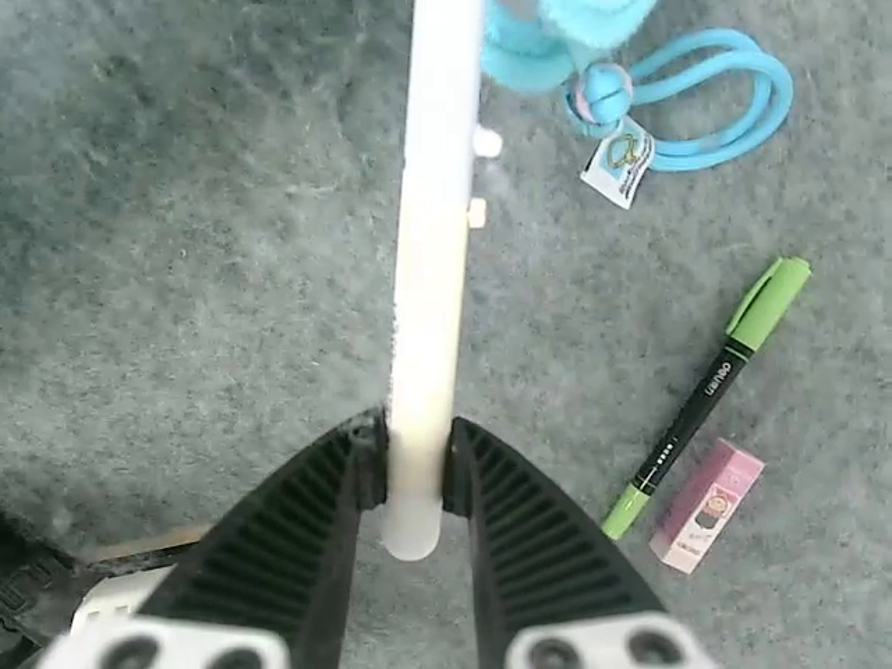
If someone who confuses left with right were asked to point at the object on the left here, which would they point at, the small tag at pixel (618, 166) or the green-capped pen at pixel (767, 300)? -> The green-capped pen
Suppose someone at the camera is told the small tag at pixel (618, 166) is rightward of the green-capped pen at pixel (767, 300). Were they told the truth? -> No
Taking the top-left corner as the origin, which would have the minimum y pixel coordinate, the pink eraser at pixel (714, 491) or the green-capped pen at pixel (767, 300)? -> The green-capped pen
